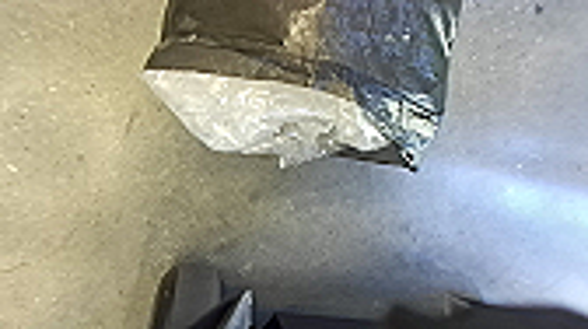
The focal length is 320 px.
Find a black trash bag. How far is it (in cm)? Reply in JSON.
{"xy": [302, 82], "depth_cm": 22.3}
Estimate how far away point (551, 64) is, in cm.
60.7
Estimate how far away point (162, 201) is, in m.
0.428
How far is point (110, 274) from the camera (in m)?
0.433
